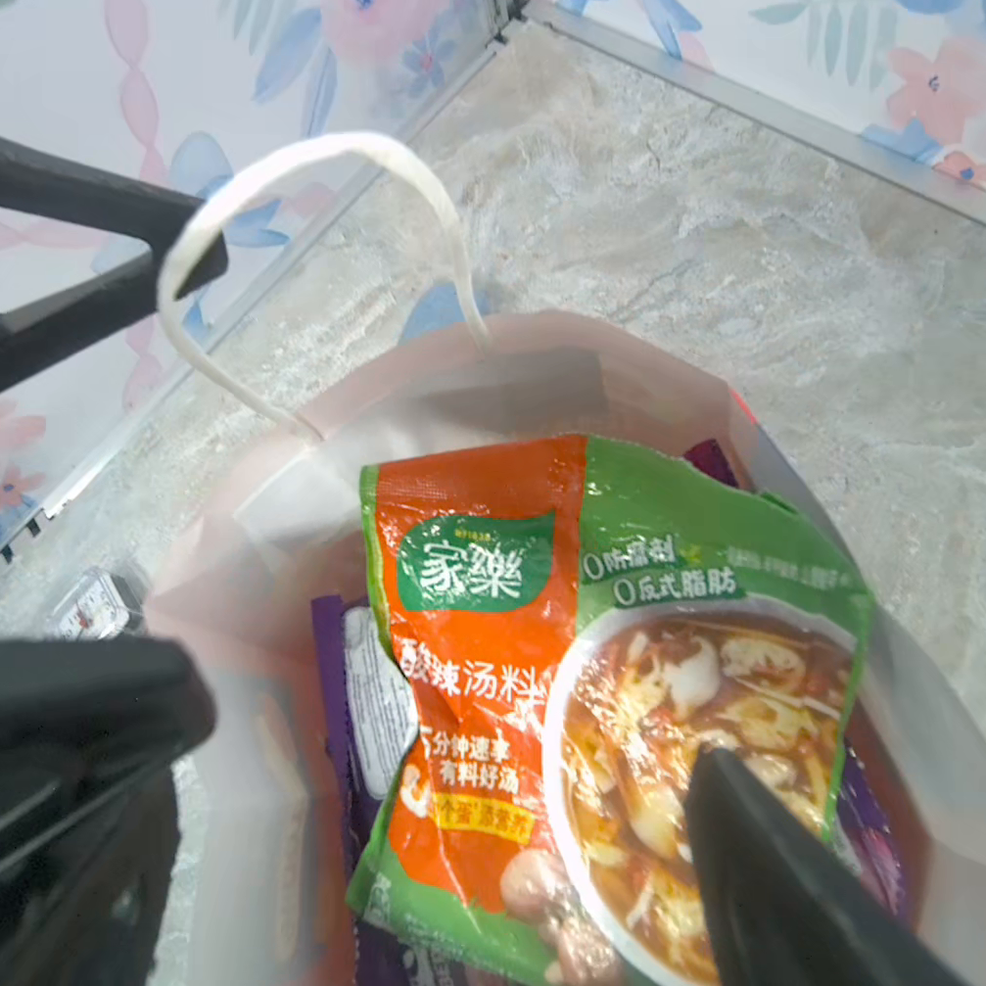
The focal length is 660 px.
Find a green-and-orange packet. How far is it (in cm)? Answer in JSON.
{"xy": [618, 618], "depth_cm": 17.4}
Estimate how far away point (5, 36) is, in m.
0.411
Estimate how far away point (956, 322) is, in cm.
41.3
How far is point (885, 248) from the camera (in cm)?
44.4
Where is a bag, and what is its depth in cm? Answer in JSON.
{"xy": [265, 561], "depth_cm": 23.7}
